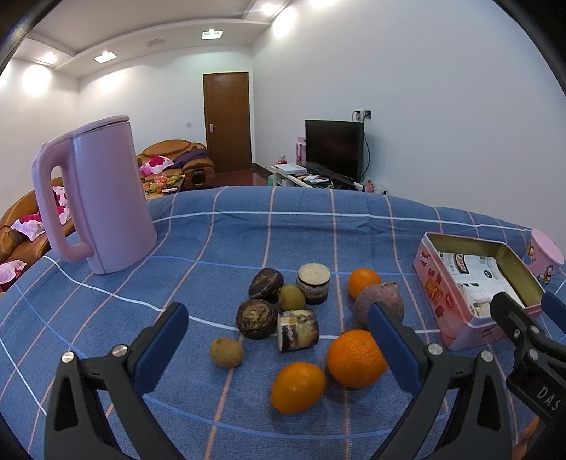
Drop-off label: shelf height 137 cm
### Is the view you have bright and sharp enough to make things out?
Yes, the room is brightly lit and the picture is mostly sharp.

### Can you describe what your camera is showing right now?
I see a living room with a cloth-covered table holding a group of small round items, a pitcher and an open box, with a sofa, a door and a TV in the background.

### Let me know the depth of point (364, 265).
Relative to the camera, point (364, 265) sits at a depth of 26.0 cm.

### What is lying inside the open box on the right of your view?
A white packet or card with dark printing is in the box.

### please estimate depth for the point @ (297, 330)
Judging by eye, the point @ (297, 330) is 15.4 cm from the camera.

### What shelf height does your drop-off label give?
137 cm

